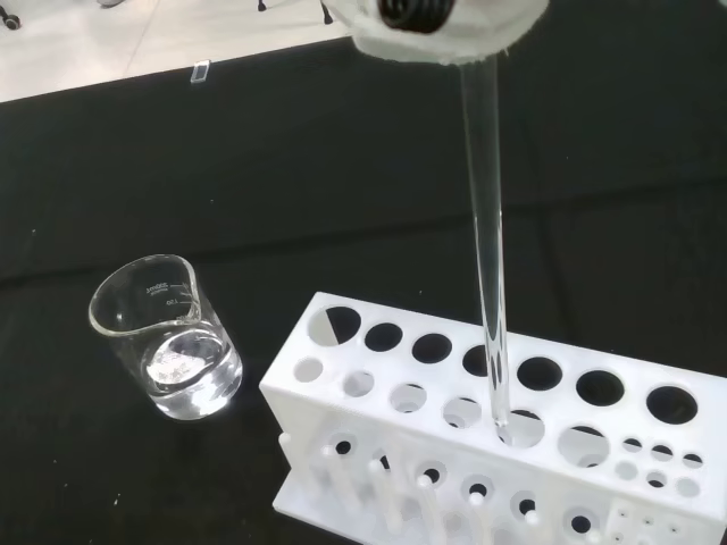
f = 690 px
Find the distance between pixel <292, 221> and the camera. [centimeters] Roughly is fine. The depth is 60 centimeters.
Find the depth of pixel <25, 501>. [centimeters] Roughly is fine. Maybe 46 centimeters.
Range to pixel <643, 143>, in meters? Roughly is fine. It's roughly 0.59 meters from the lens.
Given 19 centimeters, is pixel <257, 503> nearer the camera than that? no
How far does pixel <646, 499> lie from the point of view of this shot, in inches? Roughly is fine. About 12 inches.
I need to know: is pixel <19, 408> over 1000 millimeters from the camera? no
